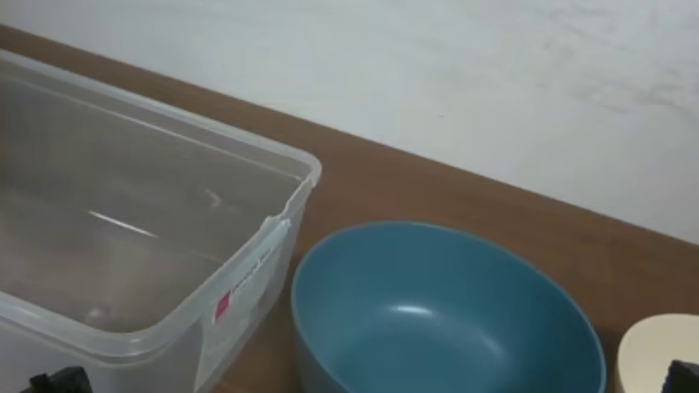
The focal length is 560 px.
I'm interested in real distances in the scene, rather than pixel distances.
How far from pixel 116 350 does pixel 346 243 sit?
6.56 inches

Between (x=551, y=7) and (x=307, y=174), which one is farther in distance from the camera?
(x=551, y=7)

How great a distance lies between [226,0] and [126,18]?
5.43 inches

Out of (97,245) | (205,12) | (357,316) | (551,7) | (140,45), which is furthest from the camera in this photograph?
(140,45)

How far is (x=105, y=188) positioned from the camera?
39.6 centimetres

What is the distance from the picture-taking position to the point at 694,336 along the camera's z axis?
33.5cm

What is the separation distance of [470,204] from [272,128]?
233 mm

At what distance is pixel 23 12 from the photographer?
716mm

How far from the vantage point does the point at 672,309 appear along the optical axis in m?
0.473

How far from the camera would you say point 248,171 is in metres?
0.352

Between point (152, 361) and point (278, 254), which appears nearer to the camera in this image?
point (152, 361)

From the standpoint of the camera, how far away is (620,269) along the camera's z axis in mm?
514

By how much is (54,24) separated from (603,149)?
676 millimetres

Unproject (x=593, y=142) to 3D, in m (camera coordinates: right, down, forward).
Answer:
(0.258, -0.057, 0.582)

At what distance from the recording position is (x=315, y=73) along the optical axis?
0.639 m

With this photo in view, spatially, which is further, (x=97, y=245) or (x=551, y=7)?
(x=551, y=7)

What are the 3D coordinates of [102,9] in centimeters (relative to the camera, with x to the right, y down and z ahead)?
(-29.9, -22.7, 68.1)

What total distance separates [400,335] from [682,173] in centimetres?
39.5

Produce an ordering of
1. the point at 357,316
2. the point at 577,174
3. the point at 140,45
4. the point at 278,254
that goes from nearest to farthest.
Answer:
the point at 278,254 < the point at 357,316 < the point at 577,174 < the point at 140,45

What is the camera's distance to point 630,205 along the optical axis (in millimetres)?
600

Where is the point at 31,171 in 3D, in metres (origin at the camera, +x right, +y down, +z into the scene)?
(-0.230, -0.018, 0.409)

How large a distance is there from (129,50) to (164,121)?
0.394m

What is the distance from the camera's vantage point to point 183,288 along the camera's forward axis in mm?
365
